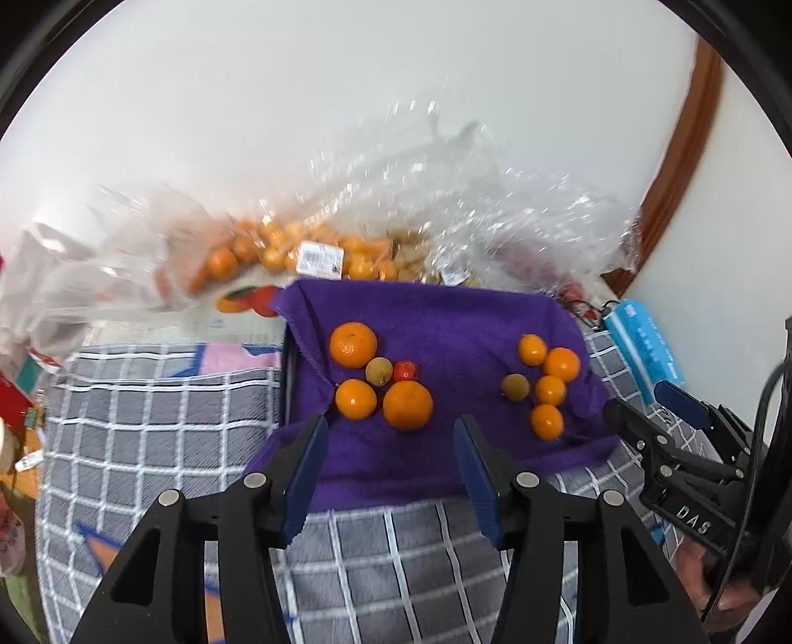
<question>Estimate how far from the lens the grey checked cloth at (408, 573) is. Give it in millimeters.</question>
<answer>Roughly 175 mm</answer>
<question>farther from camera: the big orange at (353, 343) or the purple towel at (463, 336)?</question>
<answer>The purple towel</answer>
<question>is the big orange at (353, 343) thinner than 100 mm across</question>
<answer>Yes</answer>
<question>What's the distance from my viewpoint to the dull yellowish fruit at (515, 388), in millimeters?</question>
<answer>Roughly 277 mm</answer>
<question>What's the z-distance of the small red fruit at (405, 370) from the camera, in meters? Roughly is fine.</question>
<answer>Roughly 0.26 m</answer>
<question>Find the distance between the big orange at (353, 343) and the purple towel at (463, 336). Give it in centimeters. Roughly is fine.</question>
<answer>Roughly 13 cm</answer>
